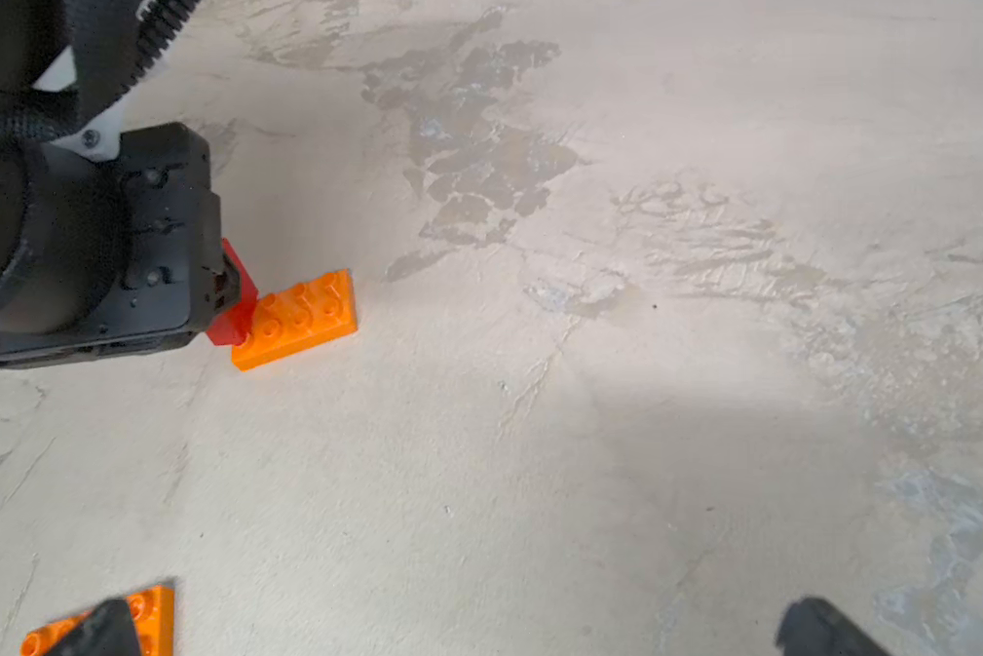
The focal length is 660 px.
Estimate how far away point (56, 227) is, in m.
0.191
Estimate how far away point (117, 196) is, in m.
0.222
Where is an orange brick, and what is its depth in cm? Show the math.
Location: (301, 317)
Edges: (249, 335), (353, 299)
Span in the image = √((353 − 249)² + (335 − 299)²) = 110 px
Actual span ≈ 5.6 cm
Depth = focal length × actual span ÷ span in the image = 660 × 5.6 ÷ 110 = 33.6 cm
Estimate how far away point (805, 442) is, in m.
0.247
